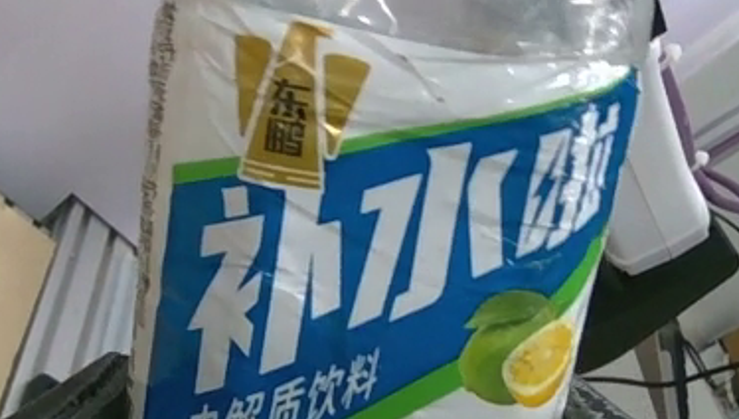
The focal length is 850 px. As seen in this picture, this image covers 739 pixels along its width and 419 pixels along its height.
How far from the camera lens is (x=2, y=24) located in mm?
671

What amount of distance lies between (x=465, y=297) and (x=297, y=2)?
0.127ft

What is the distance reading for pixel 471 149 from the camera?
0.097 m

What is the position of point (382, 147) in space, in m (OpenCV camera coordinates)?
(0.001, -0.007, 0.096)

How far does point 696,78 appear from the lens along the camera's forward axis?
0.852 m

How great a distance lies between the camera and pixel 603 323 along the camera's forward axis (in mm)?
445

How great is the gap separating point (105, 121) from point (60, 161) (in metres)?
0.057

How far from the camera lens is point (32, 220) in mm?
736

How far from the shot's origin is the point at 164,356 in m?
0.103

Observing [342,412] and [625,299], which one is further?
[625,299]

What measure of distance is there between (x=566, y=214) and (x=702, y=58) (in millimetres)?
797

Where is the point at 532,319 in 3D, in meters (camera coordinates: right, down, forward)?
(0.020, 0.013, 0.102)

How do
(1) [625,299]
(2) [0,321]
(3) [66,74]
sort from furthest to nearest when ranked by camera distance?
(3) [66,74] → (2) [0,321] → (1) [625,299]

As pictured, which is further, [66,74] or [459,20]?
[66,74]

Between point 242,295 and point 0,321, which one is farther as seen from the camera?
point 0,321

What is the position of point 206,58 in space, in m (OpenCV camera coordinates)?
(-0.018, -0.017, 0.096)

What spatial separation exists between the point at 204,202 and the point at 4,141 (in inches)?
26.93

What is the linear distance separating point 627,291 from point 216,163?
0.373 m

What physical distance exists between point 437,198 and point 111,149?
0.694 metres

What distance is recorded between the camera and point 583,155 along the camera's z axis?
10.0 cm

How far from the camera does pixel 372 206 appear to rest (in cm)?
9.8

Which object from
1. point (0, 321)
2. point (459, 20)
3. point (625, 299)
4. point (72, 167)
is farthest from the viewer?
point (72, 167)

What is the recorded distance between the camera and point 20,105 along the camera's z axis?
2.334 feet
